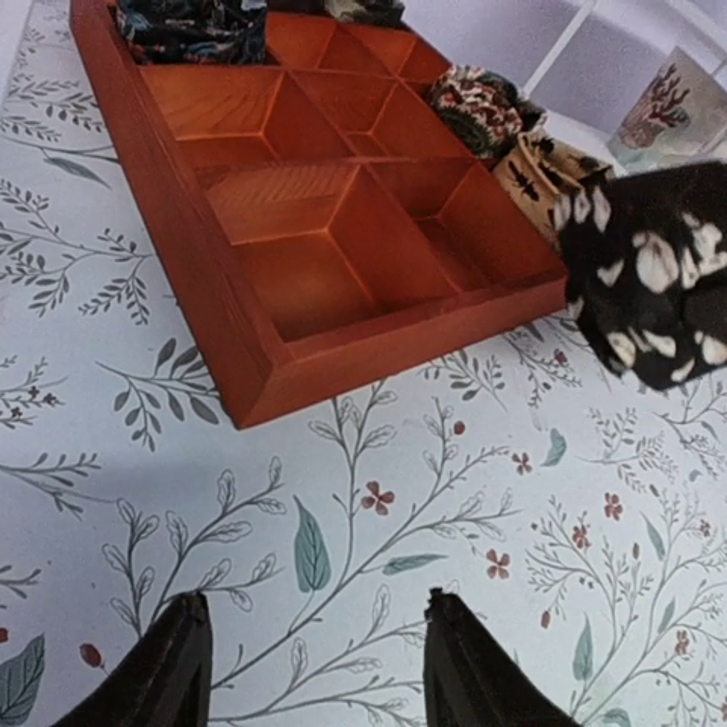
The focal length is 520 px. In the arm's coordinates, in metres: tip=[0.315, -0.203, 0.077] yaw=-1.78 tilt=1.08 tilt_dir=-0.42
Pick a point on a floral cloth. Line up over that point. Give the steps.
Floral cloth: pixel (53, 480)
Where the gripper would land: (235, 634)
Gap right in the image ≈ -0.066 m
Gap up in the image ≈ 0.042 m
Image right, in the arm's axes = (cos(yaw), sin(yaw)) = (cos(-1.78), sin(-1.78)) = (-0.208, -0.978)
Image up, in the arm's axes = (-sin(yaw), cos(yaw)) = (0.978, -0.208)
Move = gap right * image right + gap up * image up = -0.066 * (-0.208, -0.978) + 0.042 * (0.978, -0.208) = (0.055, 0.056) m
Target = tip + move = (0.315, -0.203) + (0.055, 0.056) = (0.370, -0.147) m
Length of the move = sqrt(0.055^2 + 0.056^2) = 0.078 m
Lined up before the move (within 0.02 m)? 0.078 >= 0.02, so no
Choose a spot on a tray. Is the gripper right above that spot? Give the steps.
Tray: pixel (340, 249)
Where the gripper would land: (235, 634)
Gap right in the image ≈ 0.037 m
Gap up in the image ≈ 0.179 m
Image right, in the arm's axes = (cos(yaw), sin(yaw)) = (cos(-1.78), sin(-1.78)) = (-0.208, -0.978)
Image up, in the arm's axes = (-sin(yaw), cos(yaw)) = (0.978, -0.208)
Move = gap right * image right + gap up * image up = 0.037 * (-0.208, -0.978) + 0.179 * (0.978, -0.208) = (0.167, -0.073) m
Target = tip + move = (0.315, -0.203) + (0.167, -0.073) = (0.482, -0.276) m
Length of the move = sqrt(0.167^2 + (-0.073)^2) = 0.182 m
Lined up (within 0.02 m)? 0.182 >= 0.02, so no
